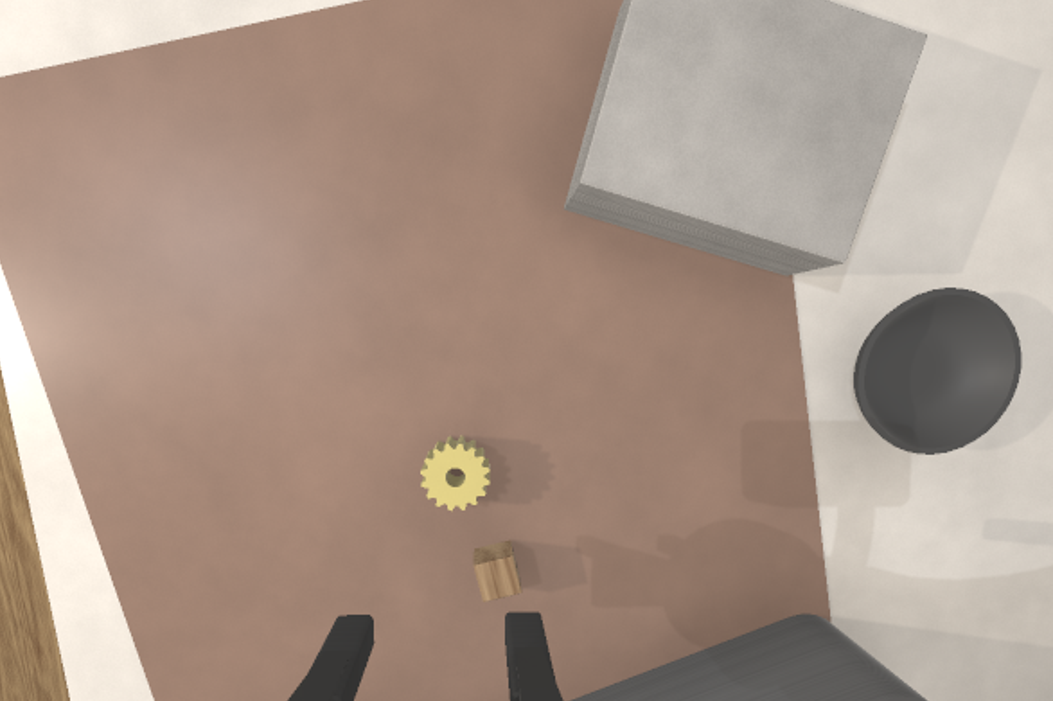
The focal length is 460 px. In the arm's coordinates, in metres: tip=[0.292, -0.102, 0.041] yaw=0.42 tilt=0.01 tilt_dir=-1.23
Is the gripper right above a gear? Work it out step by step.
Gear: at (453, 484)
Going straight down, the gripper lands at: (460, 486)
Error right in the image ≈ -0.003 m
Error up in the image ≈ 0.000 m
Image right, in the arm's axes = (cos(yaw), sin(yaw)) = (cos(0.42), sin(0.42)) = (0.913, 0.408)
Image up, in the arm's axes = (-sin(yaw), cos(yaw)) = (-0.408, 0.913)
Move = error right × image right + error up × image up = -0.003 × (0.913, 0.408) + 0.000 × (-0.408, 0.913) = (-0.003, -0.001) m
New position = tip + move = (0.292, -0.102) + (-0.003, -0.001) = (0.289, -0.103) m
Distance to move = √((-0.003)² + (-0.001)²) = 0.003 m
Lined up (within 0.02 m)? 0.003 < 0.02, so yes
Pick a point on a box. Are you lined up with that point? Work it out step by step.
Box: at (743, 119)
Going straight down, the gripper lands at: (460, 486)
Error right in the image ≈ 0.111 m
Error up in the image ≈ 0.153 m
Image right, in the arm's axes = (cos(yaw), sin(yaw)) = (cos(0.42), sin(0.42)) = (0.913, 0.408)
Image up, in the arm's axes = (-sin(yaw), cos(yaw)) = (-0.408, 0.913)
Move = error right × image right + error up × image up = 0.111 × (0.913, 0.408) + 0.153 × (-0.408, 0.913) = (0.039, 0.185) m
New position = tip + move = (0.292, -0.102) + (0.039, 0.185) = (0.331, 0.083) m
Distance to move = √(0.039² + 0.185²) = 0.189 m
Lined up (within 0.02 m)? 0.189 ≥ 0.02, so no
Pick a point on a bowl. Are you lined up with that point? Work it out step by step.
Bowl: at (938, 371)
Going straight down, the gripper lands at: (460, 486)
Error right in the image ≈ 0.238 m
Error up in the image ≈ 0.053 m
Image right, in the arm's axes = (cos(yaw), sin(yaw)) = (cos(0.42), sin(0.42)) = (0.913, 0.408)
Image up, in the arm's axes = (-sin(yaw), cos(yaw)) = (-0.408, 0.913)
Move = error right × image right + error up × image up = 0.238 × (0.913, 0.408) + 0.053 × (-0.408, 0.913) = (0.196, 0.145) m
New position = tip + move = (0.292, -0.102) + (0.196, 0.145) = (0.488, 0.043) m
Distance to move = √(0.196² + 0.145²) = 0.244 m
Lined up (within 0.02 m)? 0.244 ≥ 0.02, so no
